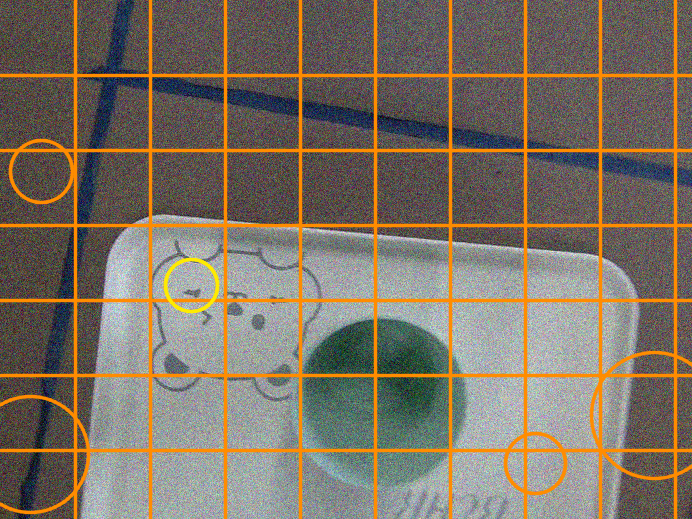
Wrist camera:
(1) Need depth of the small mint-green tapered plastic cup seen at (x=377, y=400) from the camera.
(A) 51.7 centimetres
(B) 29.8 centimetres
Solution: B
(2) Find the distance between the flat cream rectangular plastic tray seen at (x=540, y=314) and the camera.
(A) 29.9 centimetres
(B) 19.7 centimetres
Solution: A
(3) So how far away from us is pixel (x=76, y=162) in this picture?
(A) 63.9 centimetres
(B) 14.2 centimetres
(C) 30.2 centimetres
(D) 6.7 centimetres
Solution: C
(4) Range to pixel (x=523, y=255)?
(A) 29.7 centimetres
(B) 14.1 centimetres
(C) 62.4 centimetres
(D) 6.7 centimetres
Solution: A
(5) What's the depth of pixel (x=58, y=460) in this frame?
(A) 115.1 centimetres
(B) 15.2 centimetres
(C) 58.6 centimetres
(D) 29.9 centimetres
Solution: D
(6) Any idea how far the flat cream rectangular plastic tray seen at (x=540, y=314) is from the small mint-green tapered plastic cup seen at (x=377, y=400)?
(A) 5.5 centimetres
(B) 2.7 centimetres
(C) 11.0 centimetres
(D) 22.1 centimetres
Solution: C
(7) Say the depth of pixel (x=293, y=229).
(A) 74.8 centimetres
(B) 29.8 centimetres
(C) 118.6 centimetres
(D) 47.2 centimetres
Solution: B
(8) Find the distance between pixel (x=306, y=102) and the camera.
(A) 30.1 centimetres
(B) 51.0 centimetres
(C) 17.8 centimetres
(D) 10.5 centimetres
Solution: A
